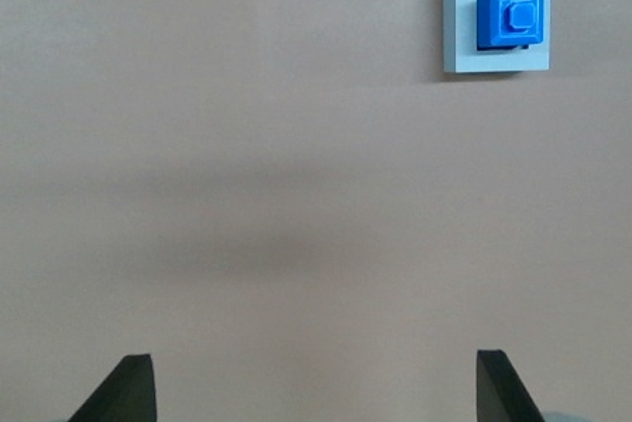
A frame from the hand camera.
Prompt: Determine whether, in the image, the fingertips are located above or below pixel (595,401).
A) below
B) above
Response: B

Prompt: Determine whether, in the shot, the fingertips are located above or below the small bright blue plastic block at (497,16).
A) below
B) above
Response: A

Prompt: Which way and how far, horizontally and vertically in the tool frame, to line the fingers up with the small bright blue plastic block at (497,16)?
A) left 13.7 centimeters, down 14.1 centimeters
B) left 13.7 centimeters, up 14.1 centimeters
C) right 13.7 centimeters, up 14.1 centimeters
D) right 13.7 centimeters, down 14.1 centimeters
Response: C

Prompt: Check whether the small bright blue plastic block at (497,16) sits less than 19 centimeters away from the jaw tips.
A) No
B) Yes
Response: A

